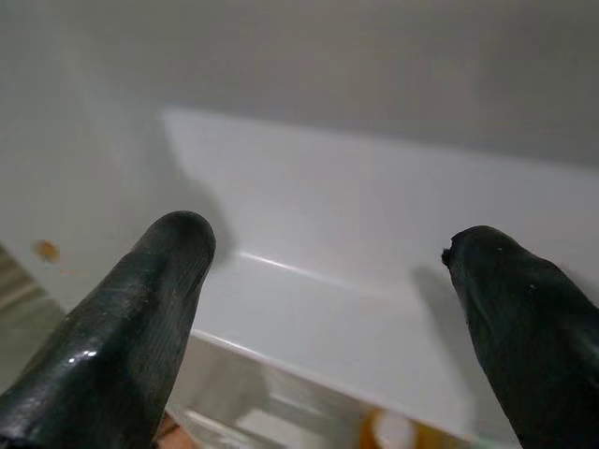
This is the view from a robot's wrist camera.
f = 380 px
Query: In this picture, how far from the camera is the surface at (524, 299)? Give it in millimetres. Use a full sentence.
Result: Relative to the camera, the surface at (524, 299) sits at a depth of 70 mm.
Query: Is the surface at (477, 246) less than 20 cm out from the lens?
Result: yep
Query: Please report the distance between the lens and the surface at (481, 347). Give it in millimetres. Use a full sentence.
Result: The distance between the lens and the surface at (481, 347) is 86 mm.
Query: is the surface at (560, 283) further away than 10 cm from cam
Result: nope
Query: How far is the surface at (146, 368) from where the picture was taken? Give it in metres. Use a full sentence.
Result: In this image, the depth of the surface at (146, 368) is roughly 0.064 m.
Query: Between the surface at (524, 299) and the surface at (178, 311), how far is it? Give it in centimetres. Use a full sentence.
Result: Going straight from the surface at (178, 311) to the surface at (524, 299) covers 6.6 cm.
